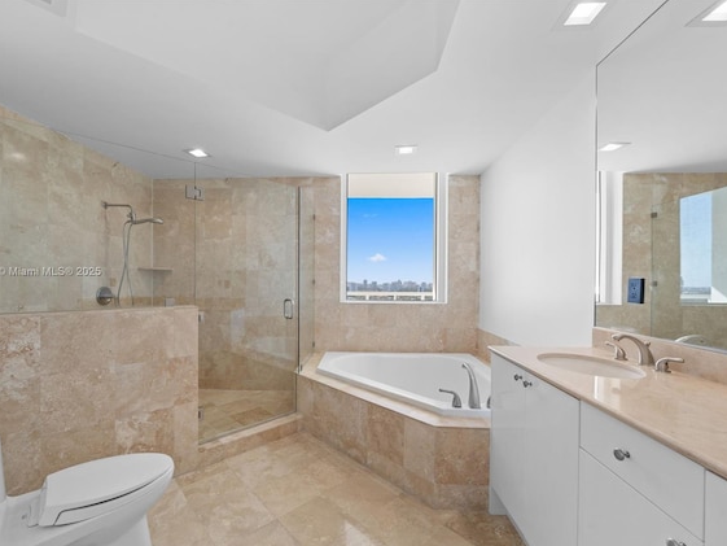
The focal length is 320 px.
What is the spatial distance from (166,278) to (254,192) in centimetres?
100

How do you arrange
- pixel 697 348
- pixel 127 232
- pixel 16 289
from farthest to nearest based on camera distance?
1. pixel 127 232
2. pixel 16 289
3. pixel 697 348

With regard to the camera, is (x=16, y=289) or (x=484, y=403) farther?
(x=484, y=403)

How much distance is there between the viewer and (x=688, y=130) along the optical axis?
1.26 m

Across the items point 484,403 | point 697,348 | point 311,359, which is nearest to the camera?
point 697,348

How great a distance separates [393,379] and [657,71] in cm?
257

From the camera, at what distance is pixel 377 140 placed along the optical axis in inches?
94.1

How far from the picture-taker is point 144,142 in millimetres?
2310

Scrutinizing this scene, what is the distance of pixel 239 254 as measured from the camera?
2.62m

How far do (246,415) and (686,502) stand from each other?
2474 millimetres

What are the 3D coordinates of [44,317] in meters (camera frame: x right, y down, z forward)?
(-1.61, 0.22, 1.56)

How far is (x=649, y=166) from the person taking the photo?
1427 millimetres

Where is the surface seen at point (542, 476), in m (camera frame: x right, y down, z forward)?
(0.67, 0.77, 1.25)

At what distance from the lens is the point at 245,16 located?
151 centimetres

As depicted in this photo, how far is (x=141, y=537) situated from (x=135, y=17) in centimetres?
220

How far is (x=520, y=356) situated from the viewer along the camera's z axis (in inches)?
60.3

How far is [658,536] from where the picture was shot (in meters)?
0.78

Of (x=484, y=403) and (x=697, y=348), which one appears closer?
(x=697, y=348)

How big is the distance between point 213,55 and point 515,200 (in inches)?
85.0

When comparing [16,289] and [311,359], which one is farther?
[311,359]

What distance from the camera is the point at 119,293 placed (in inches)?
74.2

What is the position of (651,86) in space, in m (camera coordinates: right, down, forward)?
(1.20, -0.78, 1.41)

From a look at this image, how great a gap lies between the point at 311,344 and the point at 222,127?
6.59 ft
